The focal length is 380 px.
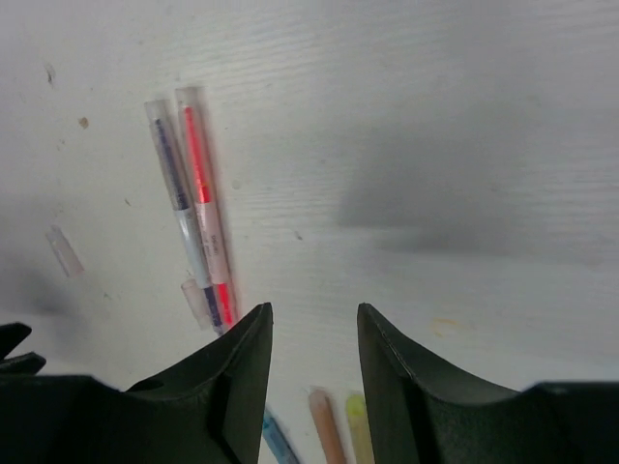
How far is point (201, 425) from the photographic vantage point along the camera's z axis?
0.198ft

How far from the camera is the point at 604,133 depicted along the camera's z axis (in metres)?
0.127

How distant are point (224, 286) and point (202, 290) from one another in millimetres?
24

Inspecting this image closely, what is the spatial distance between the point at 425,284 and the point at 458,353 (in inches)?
1.66

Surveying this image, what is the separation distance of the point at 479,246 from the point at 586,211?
4.0 cm

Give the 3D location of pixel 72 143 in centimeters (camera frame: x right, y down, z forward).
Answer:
(-13.8, -5.3, 21.1)

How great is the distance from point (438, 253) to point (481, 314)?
36 millimetres

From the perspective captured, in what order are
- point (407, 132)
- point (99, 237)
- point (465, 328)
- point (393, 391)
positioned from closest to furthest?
point (393, 391), point (407, 132), point (465, 328), point (99, 237)

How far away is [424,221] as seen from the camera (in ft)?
0.532

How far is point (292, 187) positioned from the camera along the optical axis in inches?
6.93

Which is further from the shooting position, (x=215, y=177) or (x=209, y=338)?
(x=209, y=338)

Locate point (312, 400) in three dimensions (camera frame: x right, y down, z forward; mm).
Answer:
(-3, 102, 239)

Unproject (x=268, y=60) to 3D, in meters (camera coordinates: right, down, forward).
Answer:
(-0.020, -0.072, 0.153)

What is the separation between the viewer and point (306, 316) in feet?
0.688

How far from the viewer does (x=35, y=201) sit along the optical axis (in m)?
0.246

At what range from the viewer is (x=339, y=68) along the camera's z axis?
0.478 feet

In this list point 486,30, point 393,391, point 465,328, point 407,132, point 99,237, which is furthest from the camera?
point 99,237

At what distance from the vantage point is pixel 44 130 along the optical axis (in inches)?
8.42

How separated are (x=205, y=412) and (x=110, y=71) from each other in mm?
181

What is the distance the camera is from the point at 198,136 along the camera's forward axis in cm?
17.7

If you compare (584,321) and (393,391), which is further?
(584,321)

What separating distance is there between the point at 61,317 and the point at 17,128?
154 mm

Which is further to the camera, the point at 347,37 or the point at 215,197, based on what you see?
the point at 215,197
